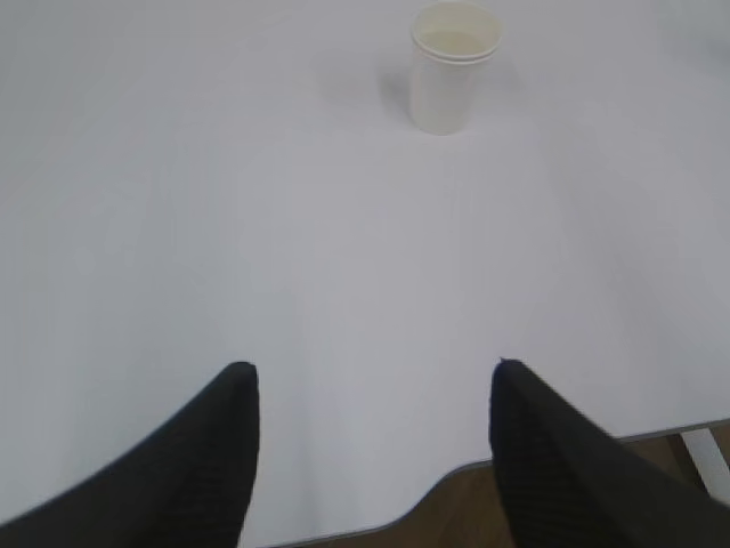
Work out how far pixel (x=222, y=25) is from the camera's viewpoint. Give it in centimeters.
around 54.7 centimeters
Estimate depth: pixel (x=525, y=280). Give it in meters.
around 0.406 meters
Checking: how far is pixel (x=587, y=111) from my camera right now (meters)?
around 0.509 meters
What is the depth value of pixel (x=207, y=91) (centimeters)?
around 49.6 centimeters
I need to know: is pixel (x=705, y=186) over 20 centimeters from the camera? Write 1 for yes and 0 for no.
1
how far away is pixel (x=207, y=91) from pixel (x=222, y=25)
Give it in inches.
around 3.7 inches
